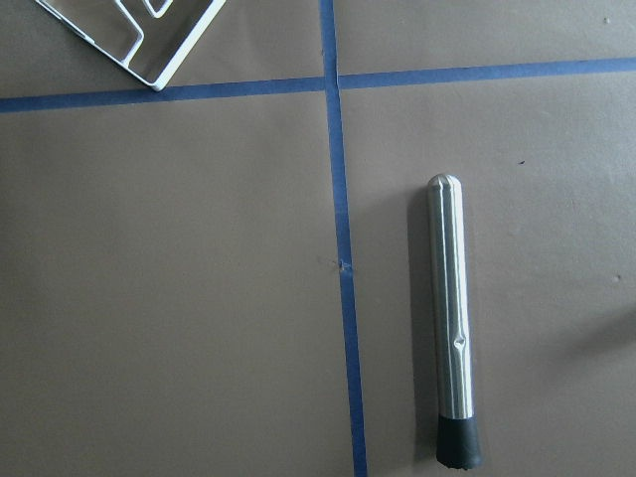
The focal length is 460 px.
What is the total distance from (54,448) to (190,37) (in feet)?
1.030

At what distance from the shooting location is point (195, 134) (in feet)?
1.085

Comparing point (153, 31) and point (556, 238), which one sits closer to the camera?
point (153, 31)

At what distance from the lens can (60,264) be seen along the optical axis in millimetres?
331

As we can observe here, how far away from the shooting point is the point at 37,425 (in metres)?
0.336

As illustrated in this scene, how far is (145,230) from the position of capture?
333 mm

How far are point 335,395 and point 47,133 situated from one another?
280mm

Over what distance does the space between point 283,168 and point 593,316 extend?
0.260 m

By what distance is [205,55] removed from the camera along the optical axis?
32.8 cm

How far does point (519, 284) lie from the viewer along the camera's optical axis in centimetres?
34.8

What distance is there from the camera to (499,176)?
34.3 centimetres

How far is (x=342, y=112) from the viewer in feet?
1.098

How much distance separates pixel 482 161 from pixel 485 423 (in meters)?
0.199

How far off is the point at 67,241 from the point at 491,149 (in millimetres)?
315

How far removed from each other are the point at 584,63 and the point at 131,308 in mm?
379

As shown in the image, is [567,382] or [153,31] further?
[567,382]

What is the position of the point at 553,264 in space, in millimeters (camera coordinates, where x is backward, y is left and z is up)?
(-348, -177, -18)

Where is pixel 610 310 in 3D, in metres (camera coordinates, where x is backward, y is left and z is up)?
(-0.352, -0.223, -0.053)

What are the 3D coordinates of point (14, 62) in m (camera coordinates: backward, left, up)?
(-0.321, 0.213, 0.125)

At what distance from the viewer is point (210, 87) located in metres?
0.329
